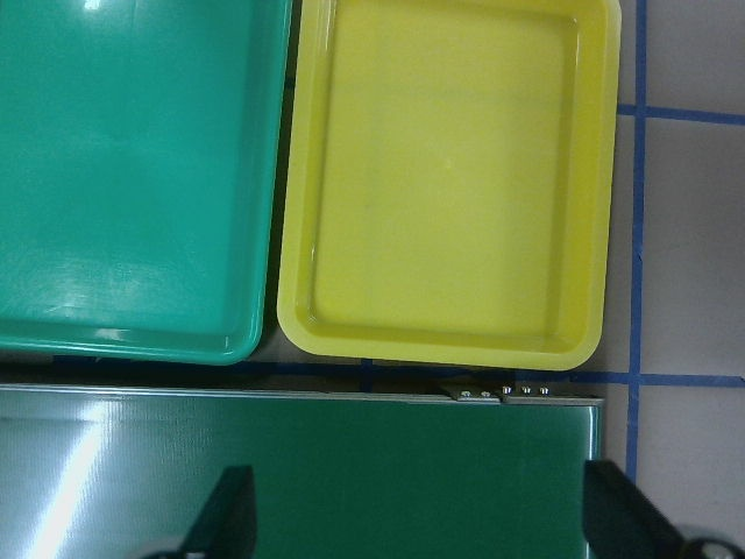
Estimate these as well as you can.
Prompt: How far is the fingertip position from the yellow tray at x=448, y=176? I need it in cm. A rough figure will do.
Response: About 34 centimeters from the yellow tray at x=448, y=176.

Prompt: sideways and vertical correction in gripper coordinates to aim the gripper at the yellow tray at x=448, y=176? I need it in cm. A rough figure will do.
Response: Move 5 centimeters to the right and 11 centimeters up.

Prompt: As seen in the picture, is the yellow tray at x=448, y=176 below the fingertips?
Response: No.

